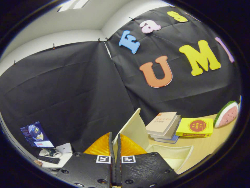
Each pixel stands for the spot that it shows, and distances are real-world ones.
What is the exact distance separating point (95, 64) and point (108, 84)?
33.2 cm

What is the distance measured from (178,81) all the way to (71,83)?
1.03 metres

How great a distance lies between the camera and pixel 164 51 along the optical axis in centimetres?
64.0

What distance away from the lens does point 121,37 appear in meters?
0.89

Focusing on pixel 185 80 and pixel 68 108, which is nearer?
pixel 185 80

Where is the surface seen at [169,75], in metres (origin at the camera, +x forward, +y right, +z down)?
(0.704, 0.424, -0.197)

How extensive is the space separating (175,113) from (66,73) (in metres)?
1.09

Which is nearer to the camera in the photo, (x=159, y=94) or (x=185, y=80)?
(x=185, y=80)

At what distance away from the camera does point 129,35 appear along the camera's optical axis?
0.79 metres

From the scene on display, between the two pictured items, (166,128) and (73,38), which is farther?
(73,38)

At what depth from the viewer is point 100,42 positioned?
101.5 centimetres

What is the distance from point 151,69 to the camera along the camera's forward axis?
814 millimetres

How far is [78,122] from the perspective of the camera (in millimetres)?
712

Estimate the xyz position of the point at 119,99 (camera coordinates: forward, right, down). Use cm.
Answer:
(97.3, -6.7, 7.4)

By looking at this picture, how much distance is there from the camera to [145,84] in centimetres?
91.4

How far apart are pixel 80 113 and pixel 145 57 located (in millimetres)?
955

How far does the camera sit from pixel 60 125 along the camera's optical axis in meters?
0.59
